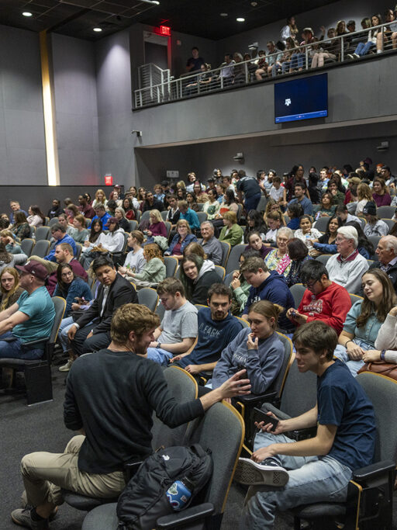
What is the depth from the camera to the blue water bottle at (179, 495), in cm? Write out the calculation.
Edges: (173, 481), (187, 506)
Actual size across the view ≈ 10.1 cm
Size in pixels = √((187 - 173)² + (506 - 481)²) = 29 px
Focal length ≈ 490 px
Depth = focal length · actual size / size in pixels = 490 · 10.1 / 29 = 170.7 cm
